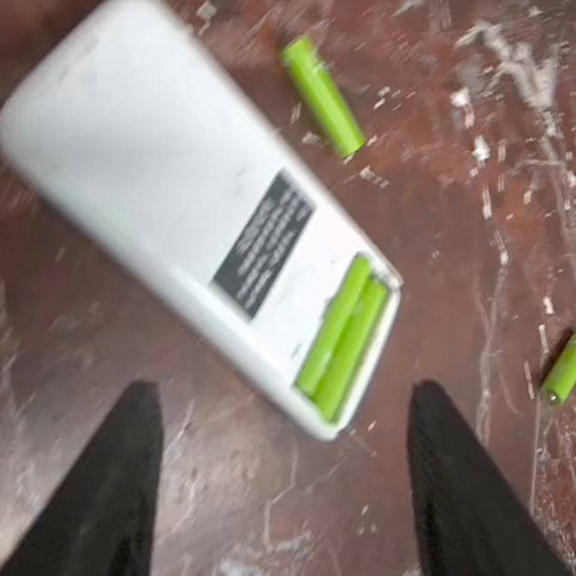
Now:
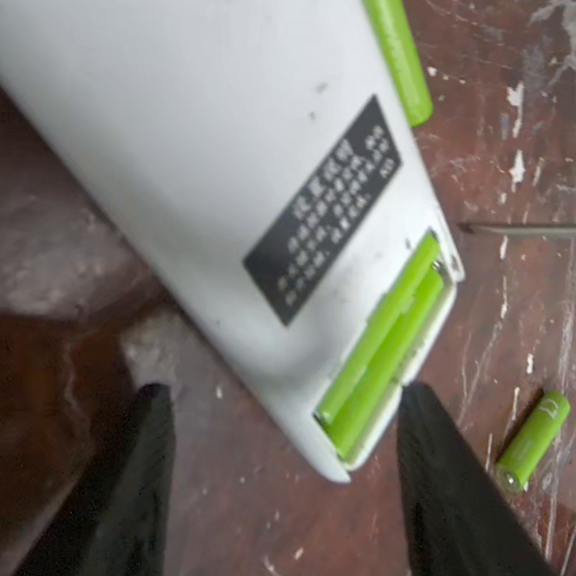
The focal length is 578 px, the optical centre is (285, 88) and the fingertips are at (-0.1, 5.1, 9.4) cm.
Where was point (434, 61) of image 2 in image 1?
[384, 85]
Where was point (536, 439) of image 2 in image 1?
[572, 363]
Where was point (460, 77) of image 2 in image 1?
[408, 91]
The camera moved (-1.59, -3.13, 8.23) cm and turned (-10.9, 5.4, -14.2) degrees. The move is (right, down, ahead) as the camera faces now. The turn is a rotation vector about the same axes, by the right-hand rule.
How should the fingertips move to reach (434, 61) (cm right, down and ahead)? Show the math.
In image 1: (384, 85)
Lens distortion: small
Corrected for the turn = (384, 85) rotated by (10.9, -5.4, 14.2) degrees = (341, -7)
Shift in x = 341 - 434 = -93 px
Pixels from centre = 341 - 285 = 56 px
Depth = (focal length * move right - pixels from centre * move ahead) / shift = (578 * (-1.59) - 56 * 8.23) / (-93) = (-919.02 - 460.88) / (-93) = -1379.9 / (-93) = 14.8 cm
Right of the camera = (x - centre x) * depth / focal length = (434 - 285) * 14.8 / 578 = 3.8 cm
Down from the camera = (y - centre y) * depth / focal length = (61 - 88) * 14.8 / 578 = -0.7 cm
Offset = (right, down, depth) - fingertips = (3.8, -0.7, 14.8) - (-0.1, 5.1, 9.4) = (3.9, -5.8, 5.4) cm
Would the fingertips close on that exact spot? no
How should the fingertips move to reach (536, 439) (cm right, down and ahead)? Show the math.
In image 1: (572, 363)
Lens distortion: small
Corrected for the turn = (572, 363) rotated by (10.9, -5.4, 14.2) degrees = (435, 280)
Shift in y = 280 - 439 = -159 px
Pixels from centre = 280 - 88 = 192 px
Depth = (focal length * move down - pixels from centre * move ahead) / shift = (578 * (-3.13) - 192 * 8.23) / (-159) = (-1809.14 - 1580.16) / (-159) = -3389.3 / (-159) = 21.3 cm
Right of the camera: about 9.3 cm
Down from the camera: about 12.1 cm
Offset = (right, down, depth) - fingertips = (9.3, 12.1, 21.3) - (-0.1, 5.1, 9.4) = (9.4, 7.0, 11.9) cm
Would the fingertips close on that exact spot? no
